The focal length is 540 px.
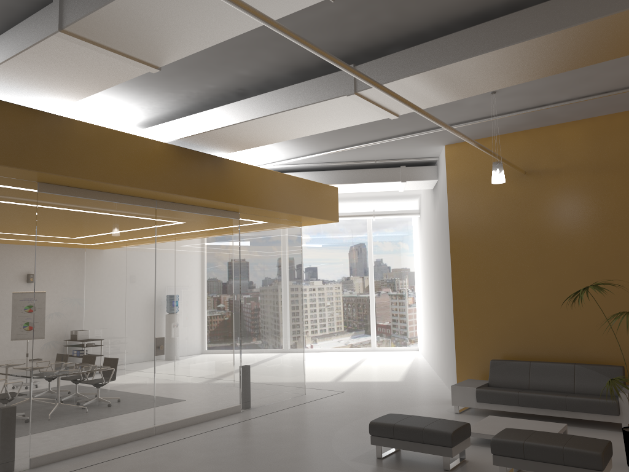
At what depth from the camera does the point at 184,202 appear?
812 cm

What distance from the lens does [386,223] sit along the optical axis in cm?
1792

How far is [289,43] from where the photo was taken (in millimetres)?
5718

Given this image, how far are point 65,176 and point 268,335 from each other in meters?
4.61

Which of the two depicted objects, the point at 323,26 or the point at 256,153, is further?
the point at 256,153

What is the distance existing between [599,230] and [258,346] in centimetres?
575

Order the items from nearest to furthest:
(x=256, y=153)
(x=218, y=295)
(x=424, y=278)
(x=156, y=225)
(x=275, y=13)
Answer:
(x=275, y=13) < (x=156, y=225) < (x=218, y=295) < (x=256, y=153) < (x=424, y=278)

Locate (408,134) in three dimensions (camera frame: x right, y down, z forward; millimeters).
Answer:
(1562, -1684, 9081)

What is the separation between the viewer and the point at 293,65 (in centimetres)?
627

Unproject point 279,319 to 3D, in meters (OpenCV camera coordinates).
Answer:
(-0.63, 1.51, 9.86)

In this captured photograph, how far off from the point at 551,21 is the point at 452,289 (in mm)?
5657

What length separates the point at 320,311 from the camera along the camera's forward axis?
17.8 metres

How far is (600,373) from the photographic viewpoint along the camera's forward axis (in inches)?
307

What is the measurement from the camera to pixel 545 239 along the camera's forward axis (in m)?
8.74

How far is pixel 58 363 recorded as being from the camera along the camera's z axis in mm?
6507

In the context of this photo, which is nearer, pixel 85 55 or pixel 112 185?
pixel 85 55

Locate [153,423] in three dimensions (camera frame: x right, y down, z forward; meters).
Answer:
(-2.22, 2.59, 7.52)

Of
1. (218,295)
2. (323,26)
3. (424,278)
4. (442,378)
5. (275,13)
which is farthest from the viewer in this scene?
(424,278)

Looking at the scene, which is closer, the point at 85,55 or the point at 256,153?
the point at 85,55

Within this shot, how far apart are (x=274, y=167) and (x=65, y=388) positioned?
600cm

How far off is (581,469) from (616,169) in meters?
5.00

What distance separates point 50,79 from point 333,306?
43.7 feet

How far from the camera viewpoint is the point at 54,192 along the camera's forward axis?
663 centimetres
